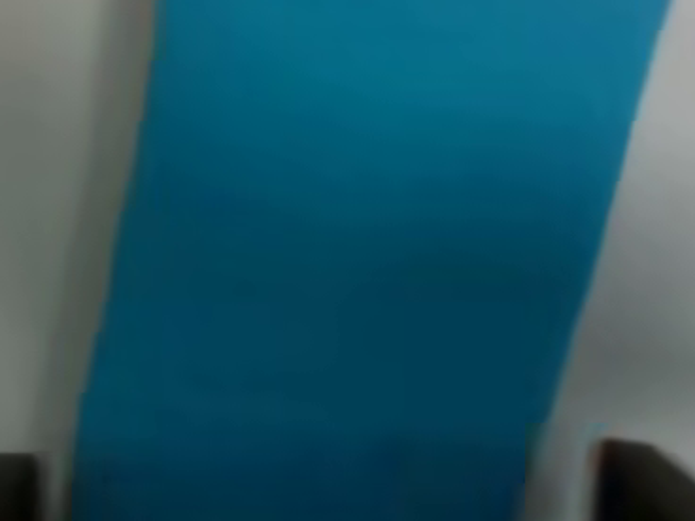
Find the depth of the spot at pixel (667, 112). I need it in cm.
=> Seen from the camera, the spot at pixel (667, 112) lies at a depth of 13.5 cm.
Kindly provide the distance between the spot at pixel (639, 436) and the spot at pixel (38, 178). I need it in cm.
=> The 3D distance between the spot at pixel (639, 436) and the spot at pixel (38, 178) comes to 7.8 cm.
Can you tell how far the spot at pixel (663, 336) is from the camera (cm)?
=> The spot at pixel (663, 336) has a depth from the camera of 13.9 cm.
